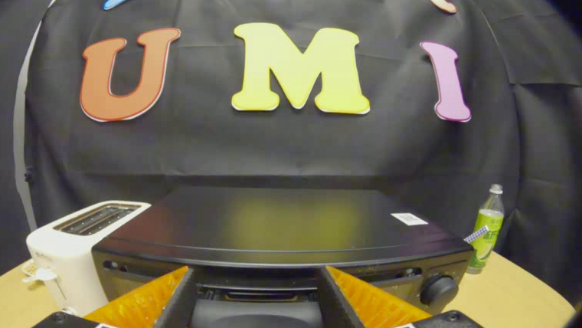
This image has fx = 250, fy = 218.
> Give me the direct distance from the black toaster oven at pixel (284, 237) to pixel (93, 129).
That's roughly 60.7 centimeters.
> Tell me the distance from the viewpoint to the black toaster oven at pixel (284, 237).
Approximately 19.3 centimeters.
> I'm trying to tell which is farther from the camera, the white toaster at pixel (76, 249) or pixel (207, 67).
I think pixel (207, 67).
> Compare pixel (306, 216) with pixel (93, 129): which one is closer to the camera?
I'd say pixel (306, 216).
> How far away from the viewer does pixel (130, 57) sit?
It's roughly 50.1 centimeters from the lens.
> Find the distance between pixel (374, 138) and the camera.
61.5 centimeters from the camera.
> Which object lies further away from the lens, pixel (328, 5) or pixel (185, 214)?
That's pixel (328, 5).
